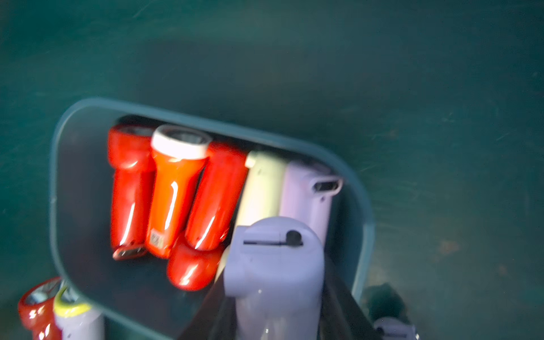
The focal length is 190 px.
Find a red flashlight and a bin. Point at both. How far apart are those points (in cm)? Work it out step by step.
Red flashlight: pixel (129, 138), depth ~ 16.5 cm
Bin: pixel (129, 288), depth ~ 17.5 cm
Gap in the image plane ~ 12.8 cm
Depth gap = 17.5 - 16.5 = 1.0 cm
Total distance = sqrt(gap in the image plane**2 + depth gap**2) = sqrt(12.8**2 + 1.0**2) = 12.8 cm
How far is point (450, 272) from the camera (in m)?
0.162
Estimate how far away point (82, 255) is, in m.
0.172
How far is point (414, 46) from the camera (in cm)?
14.8
